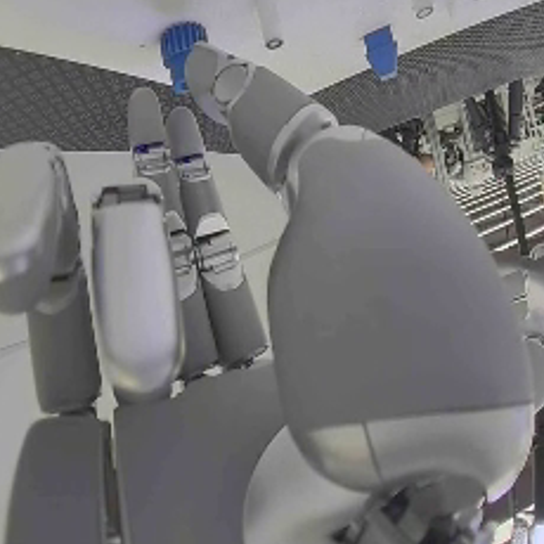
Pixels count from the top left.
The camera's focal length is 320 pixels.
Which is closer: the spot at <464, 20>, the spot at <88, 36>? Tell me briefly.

I'd say the spot at <88, 36>.

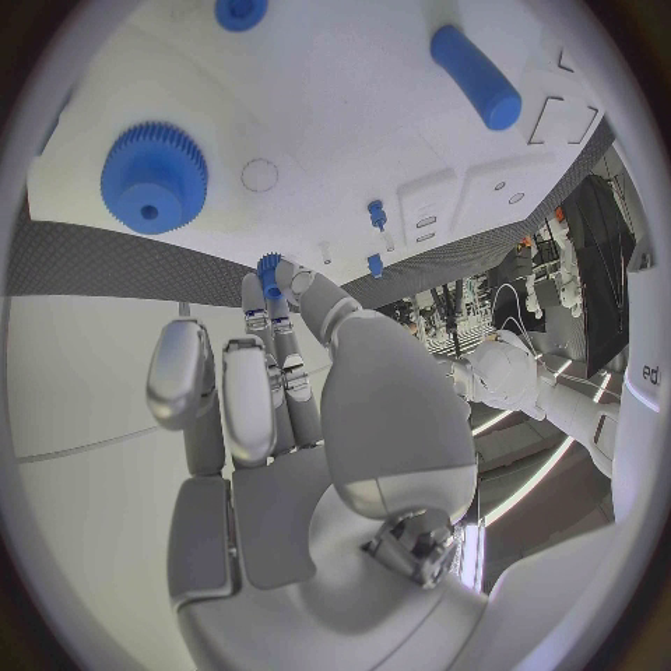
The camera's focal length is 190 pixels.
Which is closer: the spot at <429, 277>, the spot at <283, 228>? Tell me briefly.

I'd say the spot at <283, 228>.

